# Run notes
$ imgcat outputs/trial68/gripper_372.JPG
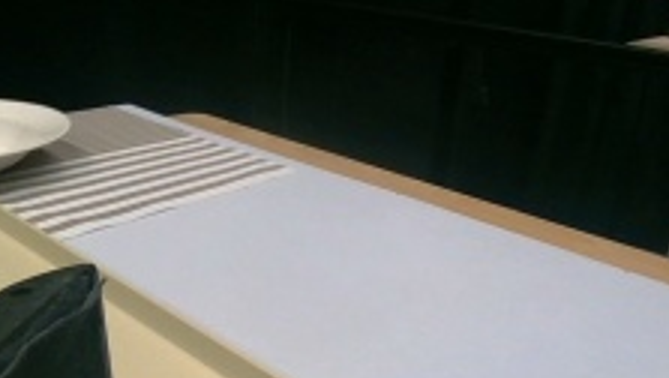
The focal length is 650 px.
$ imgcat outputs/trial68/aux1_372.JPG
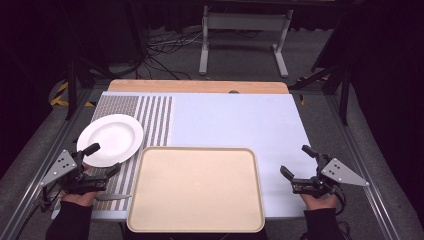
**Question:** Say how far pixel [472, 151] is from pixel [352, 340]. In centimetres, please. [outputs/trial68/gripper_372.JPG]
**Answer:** roughly 156.2 centimeters

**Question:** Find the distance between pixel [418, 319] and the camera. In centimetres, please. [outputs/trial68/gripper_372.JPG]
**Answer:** roughly 37.3 centimeters

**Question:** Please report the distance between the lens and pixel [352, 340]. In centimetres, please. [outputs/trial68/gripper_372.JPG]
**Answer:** roughly 34.8 centimeters

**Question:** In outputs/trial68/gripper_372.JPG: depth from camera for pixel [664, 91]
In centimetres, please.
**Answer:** roughly 169.5 centimeters

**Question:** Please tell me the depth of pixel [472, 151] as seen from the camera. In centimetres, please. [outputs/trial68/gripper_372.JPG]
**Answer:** roughly 185.0 centimeters

